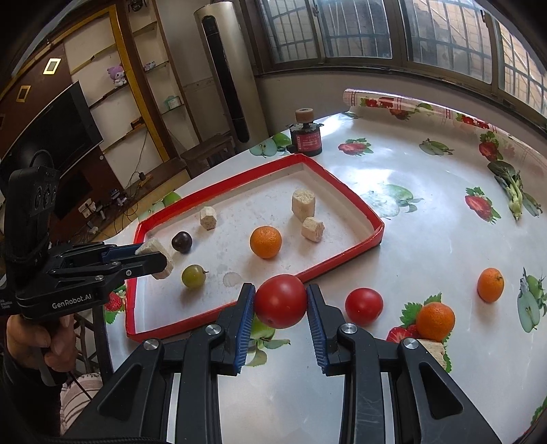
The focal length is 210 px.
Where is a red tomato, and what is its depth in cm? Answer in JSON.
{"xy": [280, 301], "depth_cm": 10.5}
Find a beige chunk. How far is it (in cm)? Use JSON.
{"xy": [436, 350], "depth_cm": 10.6}
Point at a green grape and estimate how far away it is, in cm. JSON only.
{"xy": [193, 276], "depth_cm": 21.1}
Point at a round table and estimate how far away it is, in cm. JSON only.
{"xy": [427, 232], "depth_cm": 21.0}
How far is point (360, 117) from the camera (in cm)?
49.5
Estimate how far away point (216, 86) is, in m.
1.680
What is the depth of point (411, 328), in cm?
14.8
